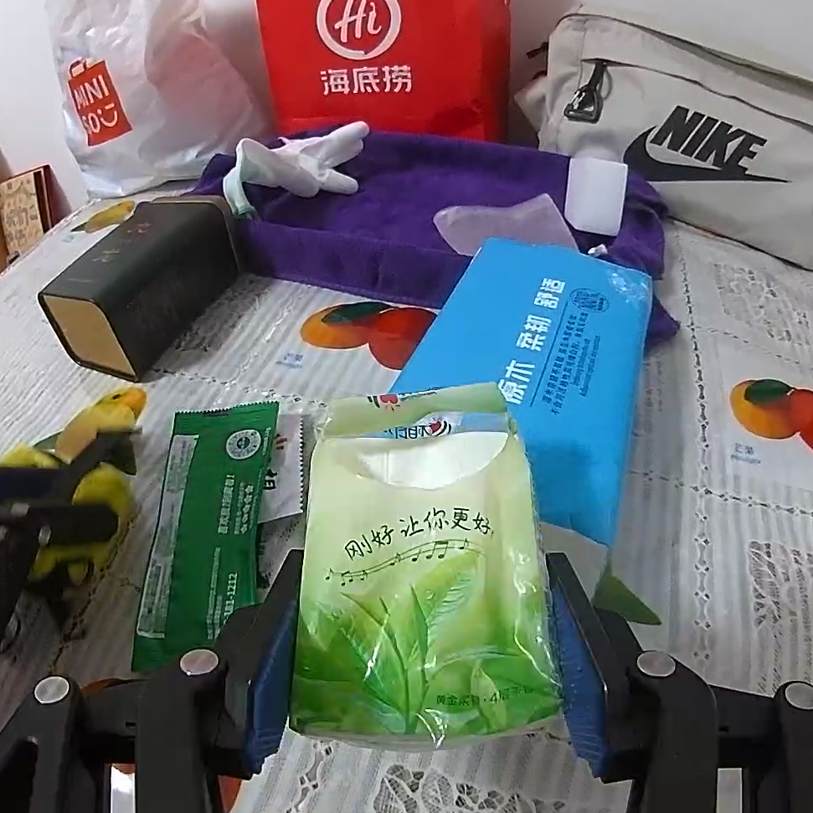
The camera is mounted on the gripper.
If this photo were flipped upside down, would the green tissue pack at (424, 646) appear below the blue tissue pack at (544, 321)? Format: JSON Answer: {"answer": "no"}
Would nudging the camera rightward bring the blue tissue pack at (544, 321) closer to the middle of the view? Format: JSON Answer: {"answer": "yes"}
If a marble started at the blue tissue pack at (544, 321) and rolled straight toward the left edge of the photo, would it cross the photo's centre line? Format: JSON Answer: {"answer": "yes"}
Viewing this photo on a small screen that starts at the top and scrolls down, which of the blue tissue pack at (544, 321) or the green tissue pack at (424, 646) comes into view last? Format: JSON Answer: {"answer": "the green tissue pack"}
